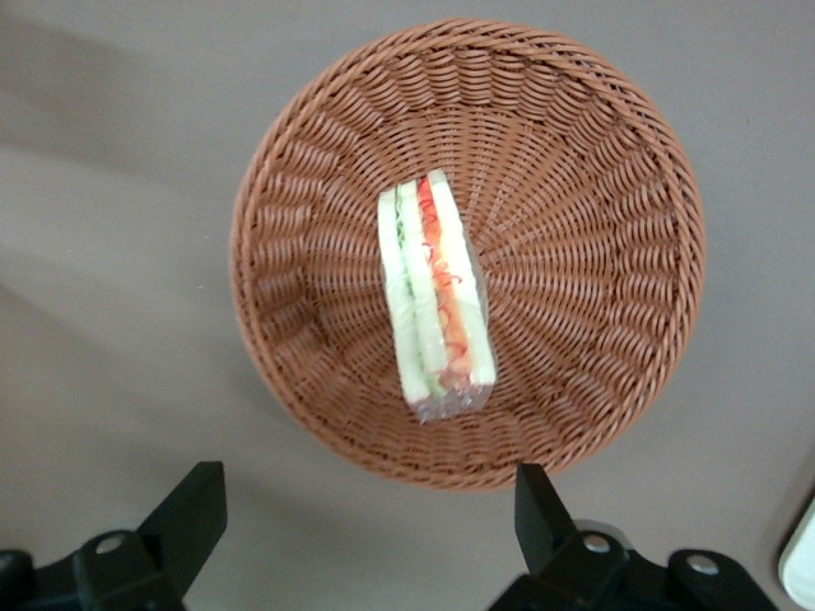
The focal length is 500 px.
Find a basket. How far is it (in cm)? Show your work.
Position in the image: (611, 204)
Edge pixels: (240, 321), (695, 186)
Size in pixels = sqrt((695 - 240)**2 + (321 - 186)**2) = 475 px
Real size ~ 29.0 cm
Depth = focal length * real size / size in pixels = 500 * 29.0 / 475 = 30.5 cm
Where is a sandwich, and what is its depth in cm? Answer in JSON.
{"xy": [434, 298], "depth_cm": 26.5}
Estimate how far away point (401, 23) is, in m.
0.330
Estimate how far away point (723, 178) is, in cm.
33.7
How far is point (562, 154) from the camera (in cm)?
32.6
